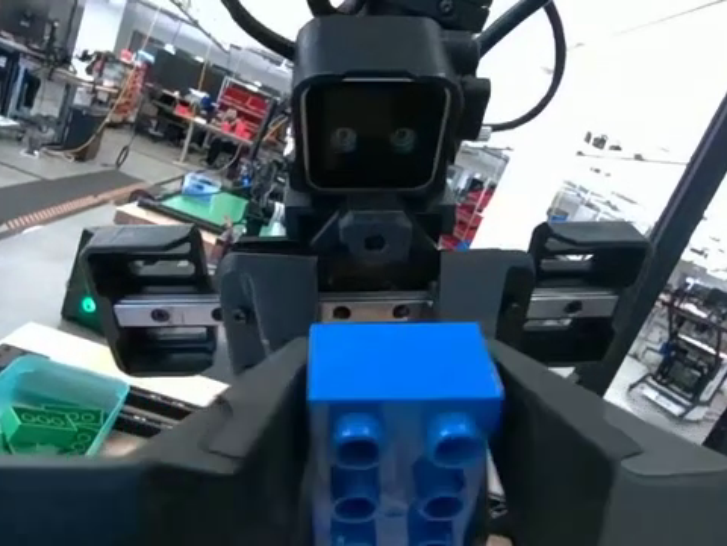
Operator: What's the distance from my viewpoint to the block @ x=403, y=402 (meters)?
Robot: I'd estimate 0.080 meters.
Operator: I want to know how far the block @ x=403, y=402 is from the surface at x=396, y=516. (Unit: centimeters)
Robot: Just about 2.8 centimeters.
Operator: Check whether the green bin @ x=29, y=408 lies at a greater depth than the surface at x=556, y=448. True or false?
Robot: True
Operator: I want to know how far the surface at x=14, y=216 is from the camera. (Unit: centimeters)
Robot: I'd estimate 346.3 centimeters.
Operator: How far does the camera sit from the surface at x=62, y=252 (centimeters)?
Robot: It's about 324.3 centimeters away.
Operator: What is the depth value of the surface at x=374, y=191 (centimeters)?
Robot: Its depth is about 17.1 centimeters.
